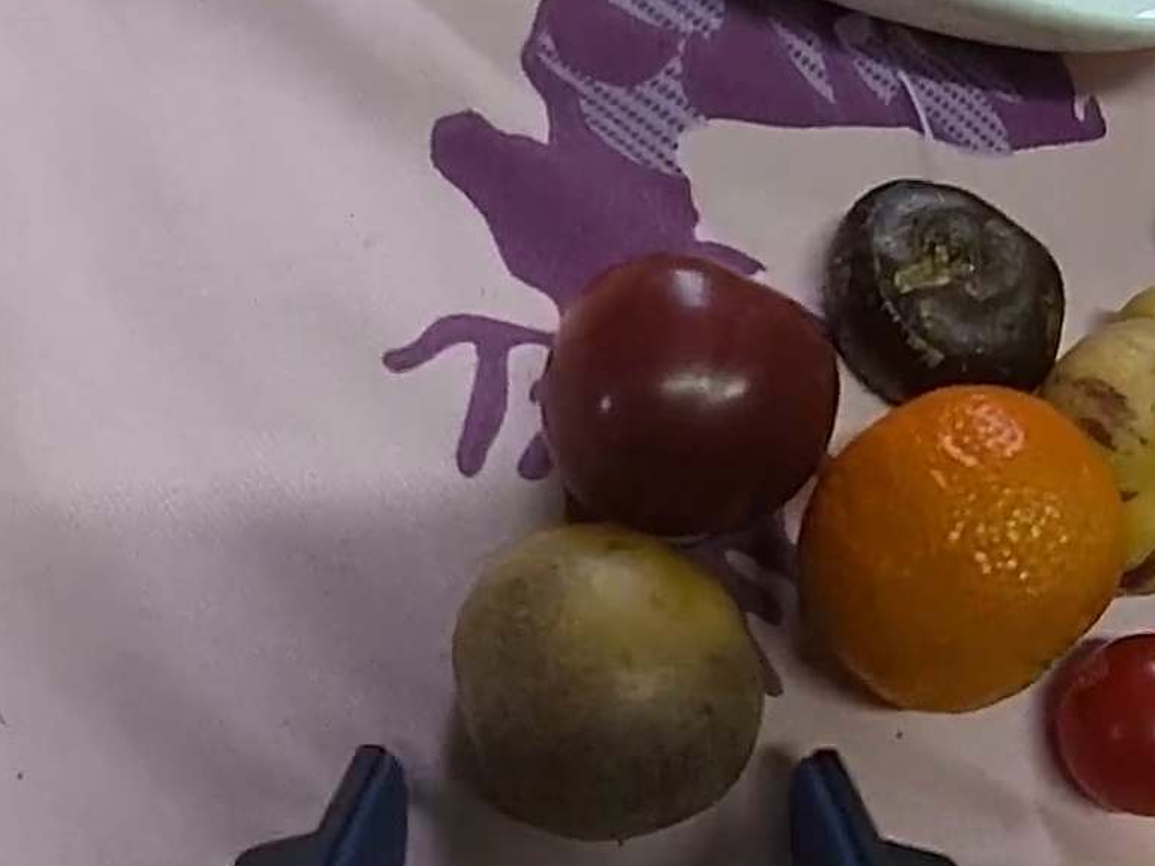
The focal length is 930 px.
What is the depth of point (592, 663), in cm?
10.6
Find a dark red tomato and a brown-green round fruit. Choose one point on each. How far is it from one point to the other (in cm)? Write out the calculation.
Dark red tomato: pixel (693, 387), depth ≈ 11.3 cm
Brown-green round fruit: pixel (610, 684), depth ≈ 10.6 cm
Gap in the image plane ≈ 3.7 cm
Depth gap = 11.3 - 10.6 = 0.7 cm
Total distance = sqrt(gap in the image plane^2 + depth gap^2) = sqrt(3.7^2 + 0.7^2) = 3.8 cm
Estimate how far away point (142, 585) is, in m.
0.126
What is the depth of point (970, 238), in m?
0.142
